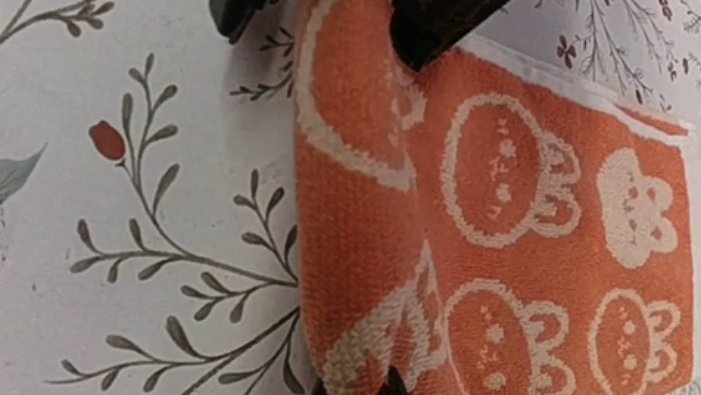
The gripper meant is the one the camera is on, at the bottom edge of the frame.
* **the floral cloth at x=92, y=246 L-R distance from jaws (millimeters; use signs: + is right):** -64
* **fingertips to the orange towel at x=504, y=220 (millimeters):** 83
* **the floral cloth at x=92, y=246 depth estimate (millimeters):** 107
